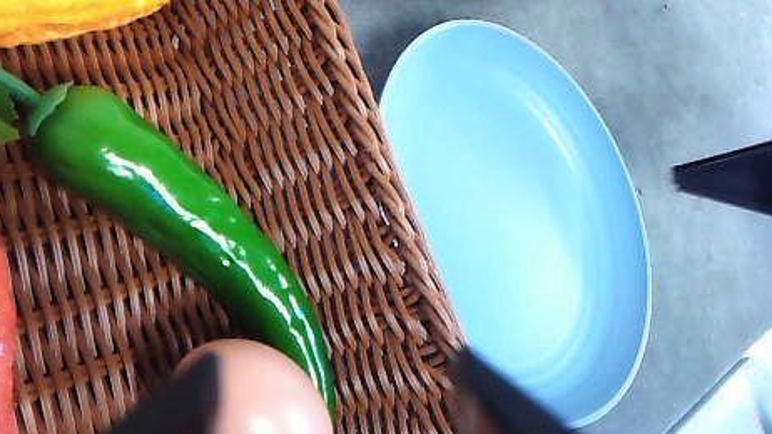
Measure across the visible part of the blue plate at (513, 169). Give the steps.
True size: about 20.6 cm
Edge pixels: (457, 22), (606, 411)
Size in the image = sqrt((606 - 457)^2 + (411 - 22)^2) = 417 px
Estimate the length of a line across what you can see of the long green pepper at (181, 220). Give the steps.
True size: about 2.7 cm
Edge pixels: (159, 247), (215, 181)
Size in the image = sqrt((215 - 159)^2 + (247 - 181)^2) = 87 px
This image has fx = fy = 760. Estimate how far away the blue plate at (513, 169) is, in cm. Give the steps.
Depth = focal length * true size / size in the image = 760 * 20.6 / 417 = 37.5 cm
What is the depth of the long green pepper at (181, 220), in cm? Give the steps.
Depth = focal length * true size / size in the image = 760 * 2.7 / 87 = 23.6 cm
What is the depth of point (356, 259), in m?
0.27
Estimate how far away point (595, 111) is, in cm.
44.1
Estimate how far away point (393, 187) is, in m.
0.26
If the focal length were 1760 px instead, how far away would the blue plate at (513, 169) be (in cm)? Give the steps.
Depth = focal length * true size / size in the image = 1760 * 20.6 / 417 = 86.9 cm
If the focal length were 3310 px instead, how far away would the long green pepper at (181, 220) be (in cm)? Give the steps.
Depth = focal length * true size / size in the image = 3310 * 2.7 / 87 = 102.7 cm
